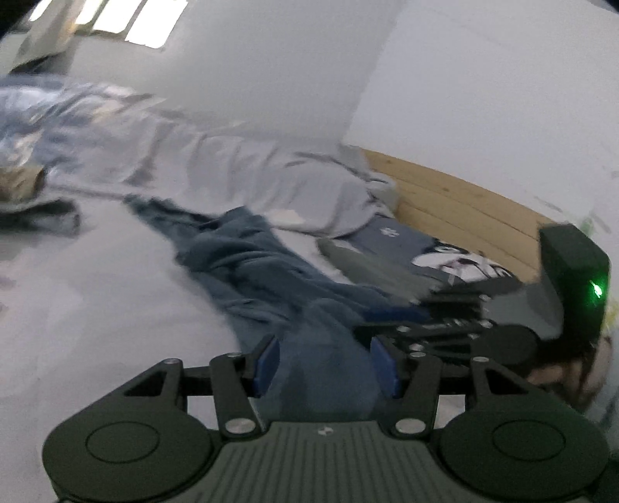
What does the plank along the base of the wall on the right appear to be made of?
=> Light-coloured wood
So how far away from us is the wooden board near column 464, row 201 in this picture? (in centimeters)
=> 103.1 cm
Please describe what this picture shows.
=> The picture shows a black robotic gripper in the foreground above a pale, fabric-covered surface with a crumpled blue-grey cloth on it, with another dark mechanical device bearing a green light on the right, and white walls and a window behind.
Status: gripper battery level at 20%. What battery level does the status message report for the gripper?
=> 20%
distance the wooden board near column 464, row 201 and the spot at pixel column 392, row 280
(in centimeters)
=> 67.9 cm
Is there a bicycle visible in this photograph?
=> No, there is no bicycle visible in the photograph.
